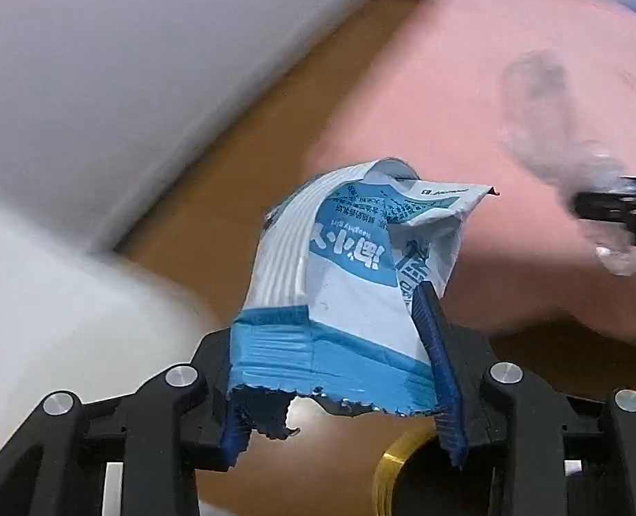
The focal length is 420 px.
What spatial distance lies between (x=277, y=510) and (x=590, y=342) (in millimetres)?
807

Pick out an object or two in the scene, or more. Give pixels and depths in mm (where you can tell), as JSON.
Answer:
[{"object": "clear bag", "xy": [551, 130]}, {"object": "pink bed", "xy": [510, 75]}, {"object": "wooden floor", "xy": [269, 130], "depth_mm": 1367}]

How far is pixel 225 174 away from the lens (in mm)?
1231

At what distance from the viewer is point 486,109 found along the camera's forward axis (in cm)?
72.8

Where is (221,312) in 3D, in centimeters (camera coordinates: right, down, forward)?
(-22.0, 13.0, 96.0)

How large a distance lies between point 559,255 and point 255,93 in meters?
1.199

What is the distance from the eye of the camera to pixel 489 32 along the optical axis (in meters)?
0.989

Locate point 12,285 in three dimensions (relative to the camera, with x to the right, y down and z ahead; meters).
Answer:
(-0.181, 0.024, 0.204)

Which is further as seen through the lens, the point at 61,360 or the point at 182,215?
the point at 182,215

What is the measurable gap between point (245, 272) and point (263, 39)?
2.701ft

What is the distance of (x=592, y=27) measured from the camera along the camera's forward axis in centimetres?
113.4

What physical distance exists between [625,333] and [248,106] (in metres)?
1.336

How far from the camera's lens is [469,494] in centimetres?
63.0

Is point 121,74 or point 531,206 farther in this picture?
point 121,74

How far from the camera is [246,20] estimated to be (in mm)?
1158

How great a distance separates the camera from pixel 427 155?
0.637m

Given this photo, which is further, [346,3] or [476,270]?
[346,3]

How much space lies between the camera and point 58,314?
0.650 ft
